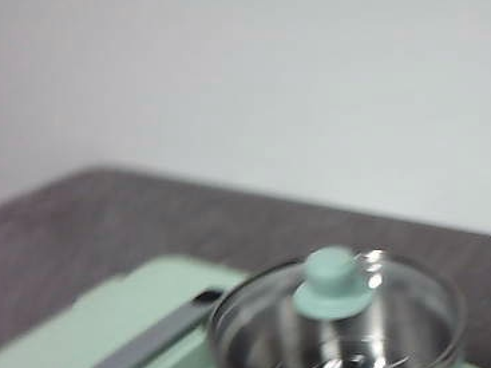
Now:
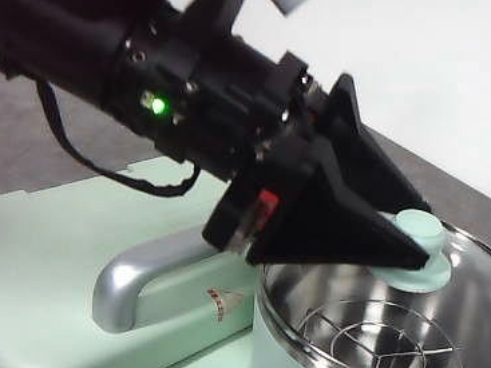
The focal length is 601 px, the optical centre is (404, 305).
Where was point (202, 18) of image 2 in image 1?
moved
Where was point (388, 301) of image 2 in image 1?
[337, 337]
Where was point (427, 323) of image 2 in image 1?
[378, 341]
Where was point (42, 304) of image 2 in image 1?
out of view
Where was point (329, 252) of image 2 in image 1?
moved
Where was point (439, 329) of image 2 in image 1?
[390, 343]
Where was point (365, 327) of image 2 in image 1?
[327, 364]
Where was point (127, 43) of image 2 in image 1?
moved
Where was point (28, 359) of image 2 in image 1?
out of view
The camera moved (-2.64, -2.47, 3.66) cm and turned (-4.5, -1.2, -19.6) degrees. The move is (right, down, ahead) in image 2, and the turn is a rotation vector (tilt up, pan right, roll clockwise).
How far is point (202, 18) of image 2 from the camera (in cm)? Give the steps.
Match in image 1: it moved, so can't triangulate
Estimated depth: about 24.2 cm
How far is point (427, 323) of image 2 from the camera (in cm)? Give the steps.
Match in image 1: (378, 341)
Lens distortion: small
With the camera's turn undone = (378, 341) rotated by (4.5, 1.2, 19.6) degrees = (388, 286)
Parallax in x = 388 - 427 = -39 px
Pixels from centre = 388 - 404 = -16 px
Depth = (focal length * move right - pixels from centre * move ahead) / parallax = (601 * (-2.64) - (-16) * 3.66) / (-39) = (-1586.64 - (-58.56)) / (-39) = -1528.08 / (-39) = 39.2 cm
